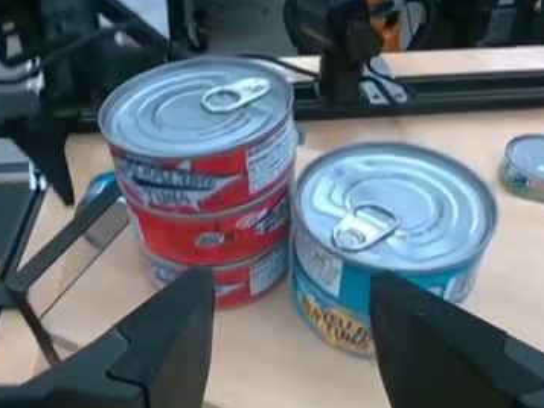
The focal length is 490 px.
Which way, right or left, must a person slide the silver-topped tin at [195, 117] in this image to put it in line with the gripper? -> right
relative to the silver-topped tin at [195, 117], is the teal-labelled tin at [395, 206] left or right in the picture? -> right
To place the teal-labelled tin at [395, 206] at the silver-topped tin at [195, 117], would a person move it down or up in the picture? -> up
